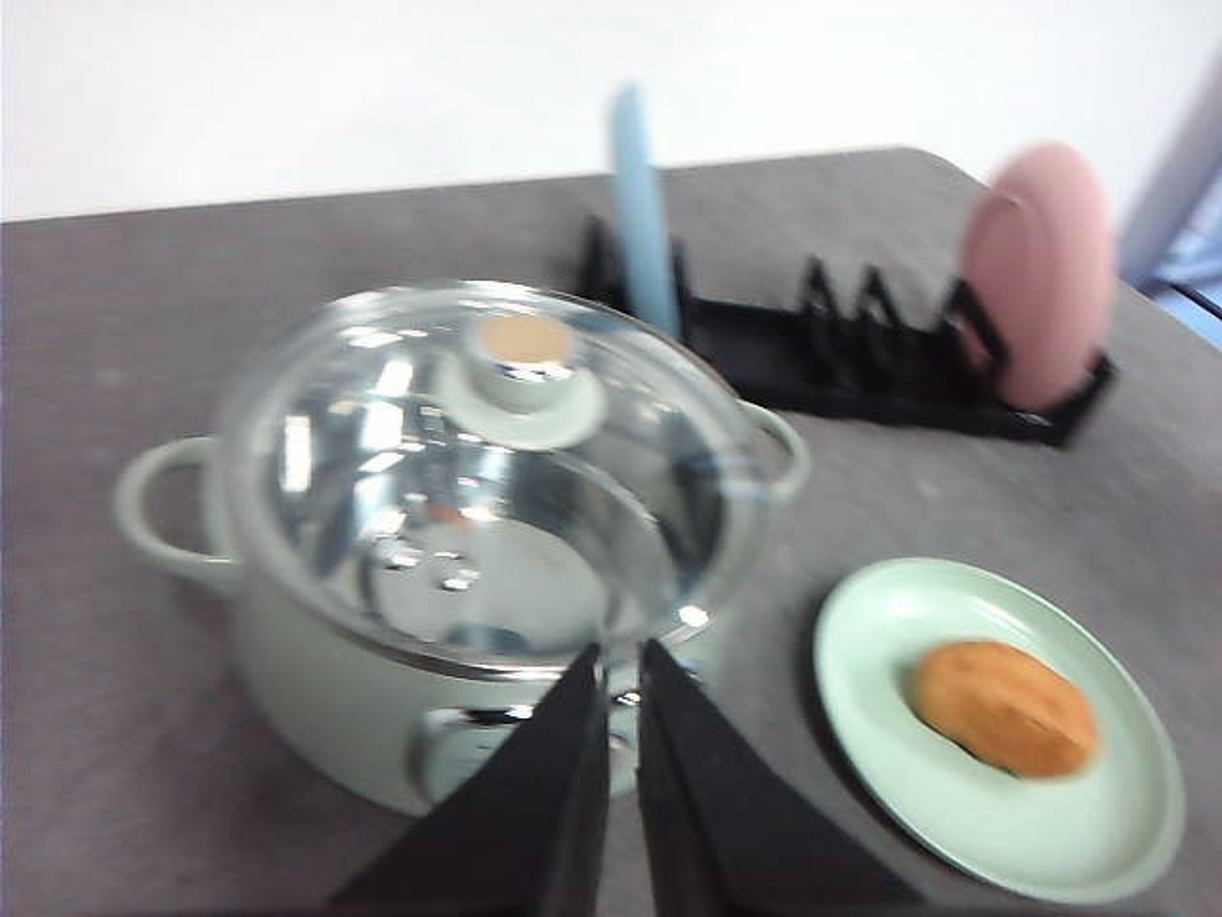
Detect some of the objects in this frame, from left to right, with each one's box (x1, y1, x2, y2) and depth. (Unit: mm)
- glass pot lid: [220, 283, 769, 676], 355 mm
- black dish rack: [577, 218, 1115, 447], 695 mm
- light green plate: [813, 558, 1184, 904], 462 mm
- brown bread roll: [913, 640, 1100, 778], 455 mm
- pink plate: [960, 143, 1115, 411], 620 mm

